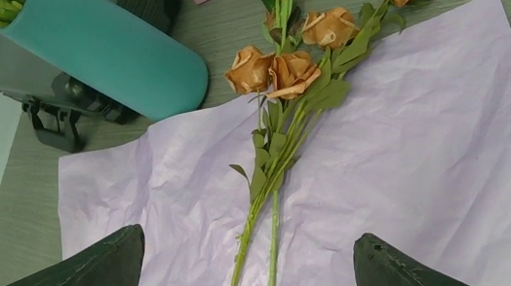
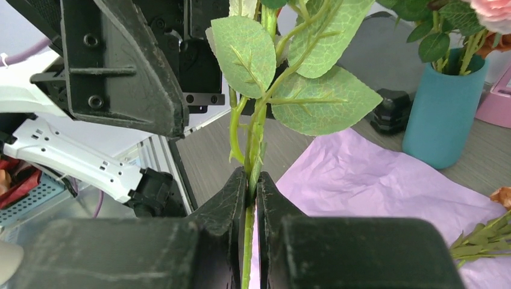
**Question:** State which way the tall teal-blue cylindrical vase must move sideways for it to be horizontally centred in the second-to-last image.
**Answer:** right

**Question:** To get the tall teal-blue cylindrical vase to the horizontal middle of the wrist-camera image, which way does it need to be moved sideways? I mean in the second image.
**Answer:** left

